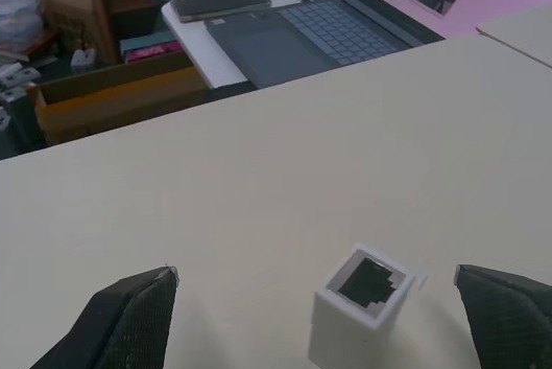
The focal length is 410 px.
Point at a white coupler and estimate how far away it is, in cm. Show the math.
Position in the image: (360, 315)
Endpoints: (314, 296), (385, 331)
Span in pixels = sqrt((385 - 314)^2 + (331 - 296)^2) = 79 px
Actual span ≈ 1.7 cm
Depth = focal length * actual span / span in pixels = 410 * 1.7 / 79 = 8.8 cm
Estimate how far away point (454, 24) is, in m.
0.482
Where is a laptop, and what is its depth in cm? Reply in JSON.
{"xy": [306, 32], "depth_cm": 52.4}
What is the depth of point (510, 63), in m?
0.254
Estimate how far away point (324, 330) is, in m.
0.099
